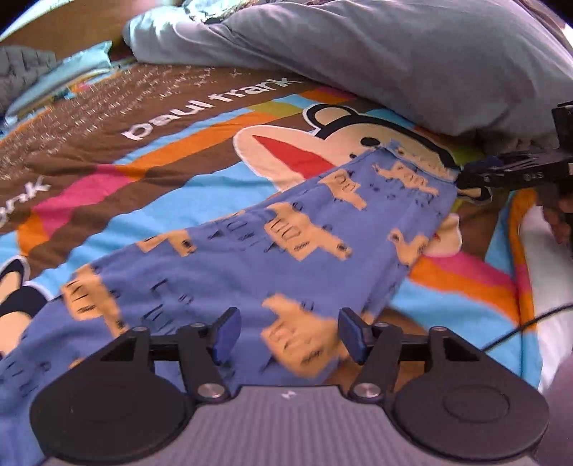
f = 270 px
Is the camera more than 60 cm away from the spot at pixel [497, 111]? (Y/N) N.
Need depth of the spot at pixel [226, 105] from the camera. 45.4 cm.
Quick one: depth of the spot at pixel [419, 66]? 33.0 cm.
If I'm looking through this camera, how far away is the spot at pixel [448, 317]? 18.1 cm.
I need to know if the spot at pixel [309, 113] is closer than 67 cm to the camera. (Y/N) Y.
